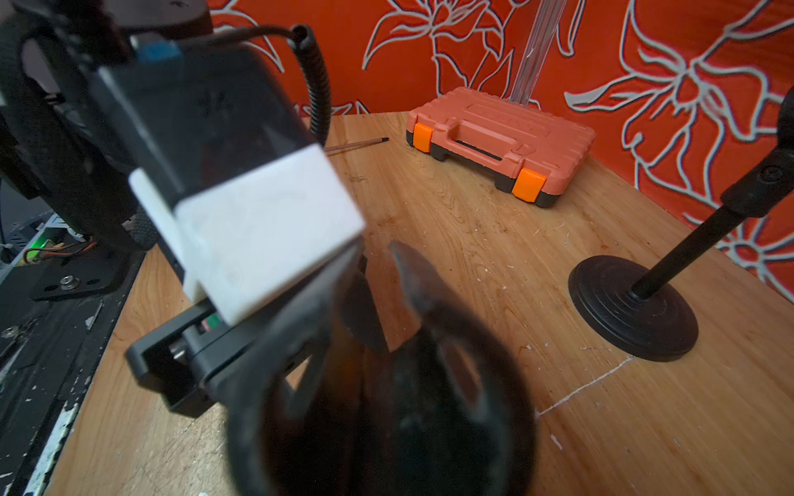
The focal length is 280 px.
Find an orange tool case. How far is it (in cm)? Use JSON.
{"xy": [533, 147], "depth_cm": 41.1}
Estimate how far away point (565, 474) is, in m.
0.202
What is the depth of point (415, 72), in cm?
62.3
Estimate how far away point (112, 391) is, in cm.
22.2
